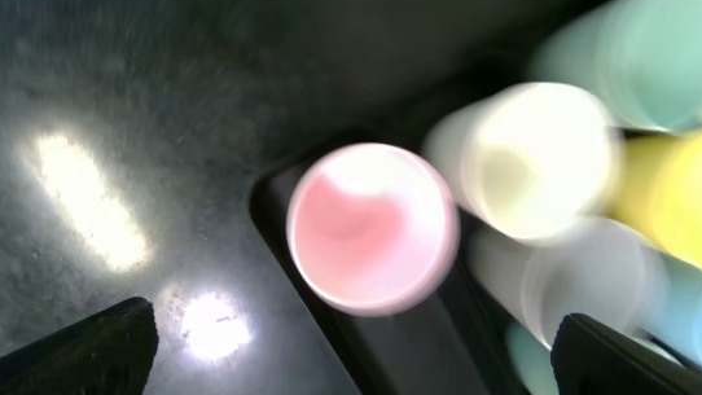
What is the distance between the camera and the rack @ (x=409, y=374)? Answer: 0.31 metres
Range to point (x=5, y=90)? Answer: 0.22 metres
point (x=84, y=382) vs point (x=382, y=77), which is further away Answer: point (x=382, y=77)
